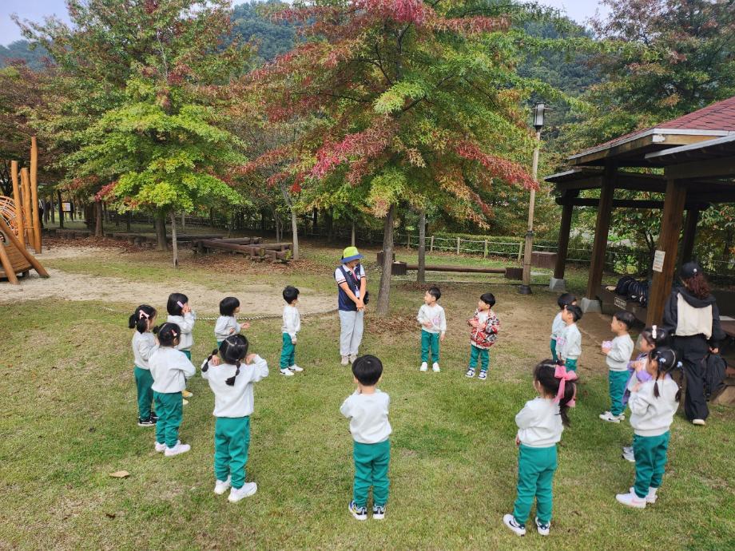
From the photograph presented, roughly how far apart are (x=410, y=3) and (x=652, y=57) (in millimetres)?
6021

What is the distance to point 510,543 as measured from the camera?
3139 millimetres

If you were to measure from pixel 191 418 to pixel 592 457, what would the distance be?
415 cm

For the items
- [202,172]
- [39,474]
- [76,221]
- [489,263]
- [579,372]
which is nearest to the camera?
[39,474]

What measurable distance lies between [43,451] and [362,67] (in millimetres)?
7307

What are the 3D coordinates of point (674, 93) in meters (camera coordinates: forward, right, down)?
(16.05, 11.19, -6.65)

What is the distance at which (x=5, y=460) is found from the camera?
4.02 metres

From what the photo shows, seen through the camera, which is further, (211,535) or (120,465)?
(120,465)

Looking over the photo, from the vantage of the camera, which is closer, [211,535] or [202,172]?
[211,535]

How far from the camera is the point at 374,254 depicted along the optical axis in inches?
853

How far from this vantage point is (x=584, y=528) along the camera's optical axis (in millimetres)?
3293

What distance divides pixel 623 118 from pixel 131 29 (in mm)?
17792

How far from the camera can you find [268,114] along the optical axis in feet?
27.9

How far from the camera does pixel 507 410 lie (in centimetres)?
515

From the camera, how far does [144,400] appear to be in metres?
4.60

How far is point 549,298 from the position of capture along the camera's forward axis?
462 inches

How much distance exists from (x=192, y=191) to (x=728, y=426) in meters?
14.7

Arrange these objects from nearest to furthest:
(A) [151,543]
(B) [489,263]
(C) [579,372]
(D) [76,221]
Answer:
(A) [151,543] → (C) [579,372] → (B) [489,263] → (D) [76,221]

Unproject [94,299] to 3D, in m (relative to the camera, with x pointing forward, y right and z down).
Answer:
(9.99, -6.19, 0.55)

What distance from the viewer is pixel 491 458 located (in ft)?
13.6

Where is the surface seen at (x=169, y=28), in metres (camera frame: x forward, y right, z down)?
(15.74, -7.07, -8.84)

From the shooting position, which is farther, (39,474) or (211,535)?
(39,474)

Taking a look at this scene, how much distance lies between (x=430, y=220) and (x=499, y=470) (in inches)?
816
